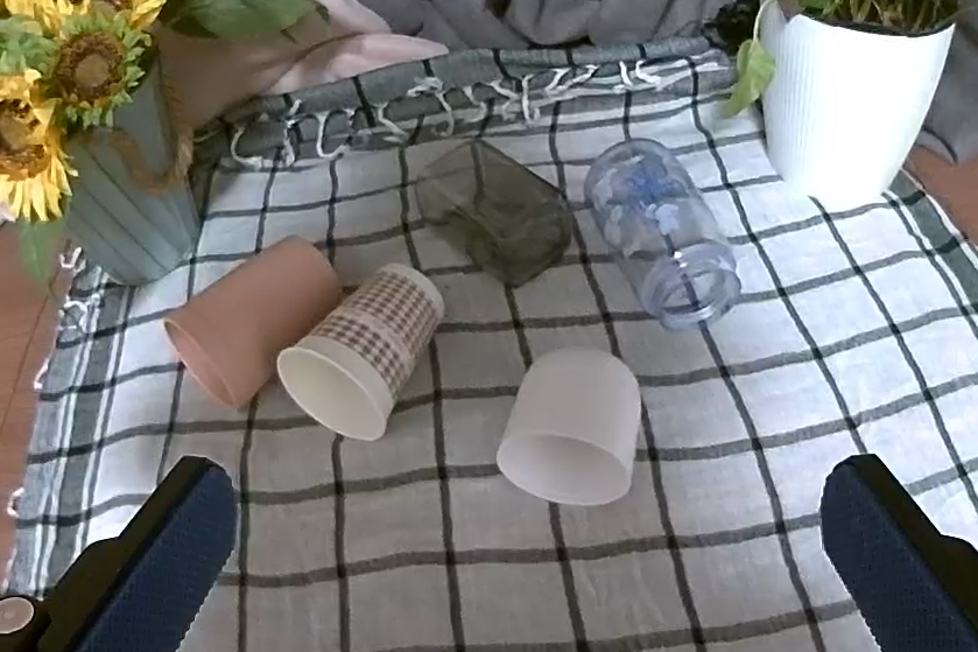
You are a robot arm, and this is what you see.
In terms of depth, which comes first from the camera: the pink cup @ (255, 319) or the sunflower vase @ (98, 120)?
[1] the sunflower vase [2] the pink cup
1
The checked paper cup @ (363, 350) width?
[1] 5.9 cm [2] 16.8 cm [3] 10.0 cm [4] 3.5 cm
1
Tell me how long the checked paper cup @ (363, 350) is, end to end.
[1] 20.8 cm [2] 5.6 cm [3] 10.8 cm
3
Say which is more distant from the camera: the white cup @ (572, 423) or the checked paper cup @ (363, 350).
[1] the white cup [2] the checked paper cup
2
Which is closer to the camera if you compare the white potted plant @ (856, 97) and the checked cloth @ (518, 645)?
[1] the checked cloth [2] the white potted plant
1
